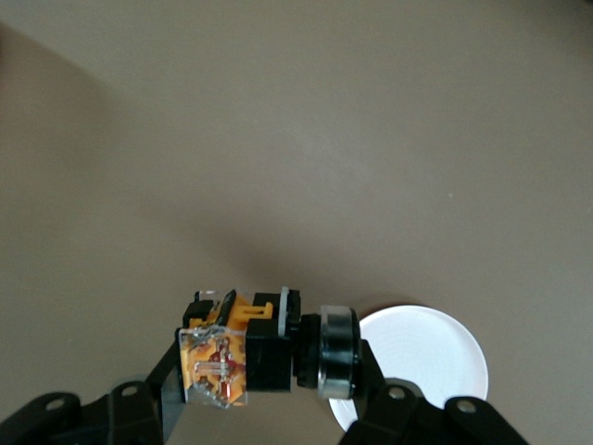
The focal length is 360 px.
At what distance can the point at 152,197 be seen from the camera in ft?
1.368

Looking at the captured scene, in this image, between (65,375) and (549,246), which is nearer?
(549,246)

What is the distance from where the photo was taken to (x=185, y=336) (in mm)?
127

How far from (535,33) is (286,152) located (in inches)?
11.88

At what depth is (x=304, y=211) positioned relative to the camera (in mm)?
414

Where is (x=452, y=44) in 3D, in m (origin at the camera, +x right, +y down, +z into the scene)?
(0.170, -0.198, 0.393)

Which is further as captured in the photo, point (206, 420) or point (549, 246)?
point (206, 420)

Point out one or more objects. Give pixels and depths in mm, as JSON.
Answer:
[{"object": "plate", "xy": [432, 362], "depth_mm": 422}, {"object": "switch", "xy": [263, 352], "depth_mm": 125}]

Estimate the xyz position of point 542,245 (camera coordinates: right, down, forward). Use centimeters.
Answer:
(28.1, 2.4, 41.0)

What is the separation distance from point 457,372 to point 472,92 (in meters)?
0.323

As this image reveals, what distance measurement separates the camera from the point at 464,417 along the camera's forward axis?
9.9cm

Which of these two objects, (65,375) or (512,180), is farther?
(65,375)

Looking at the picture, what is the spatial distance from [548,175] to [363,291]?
0.247 m

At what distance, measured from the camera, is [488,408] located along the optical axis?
104 mm

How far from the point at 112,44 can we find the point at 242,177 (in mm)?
210

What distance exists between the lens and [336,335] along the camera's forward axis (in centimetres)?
13.2

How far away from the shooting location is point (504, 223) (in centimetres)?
40.9

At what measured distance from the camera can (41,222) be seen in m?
0.423
